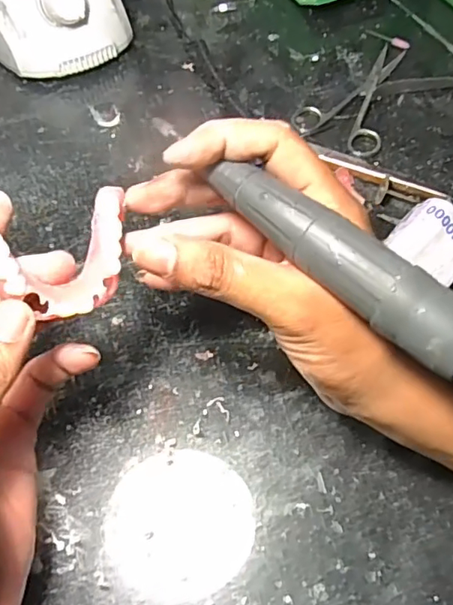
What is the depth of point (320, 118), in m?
0.446
